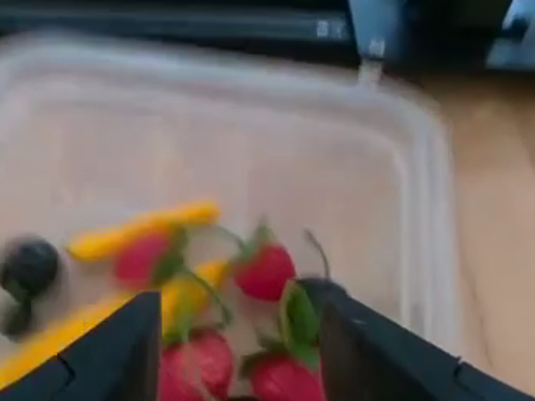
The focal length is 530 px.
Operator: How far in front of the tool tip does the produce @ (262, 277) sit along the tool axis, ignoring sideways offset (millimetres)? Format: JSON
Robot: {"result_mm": 85}
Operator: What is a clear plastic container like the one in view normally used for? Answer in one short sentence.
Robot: It is normally used for storing or carrying food or other small items.
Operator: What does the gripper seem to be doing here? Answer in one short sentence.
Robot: It seems to be picking up or placing small items that look like fruit and vegetables in a clear container.
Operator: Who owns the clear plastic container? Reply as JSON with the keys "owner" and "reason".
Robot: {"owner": null, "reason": "The photo does not show who owns the container."}
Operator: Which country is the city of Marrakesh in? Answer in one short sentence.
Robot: Marrakesh is in Morocco.
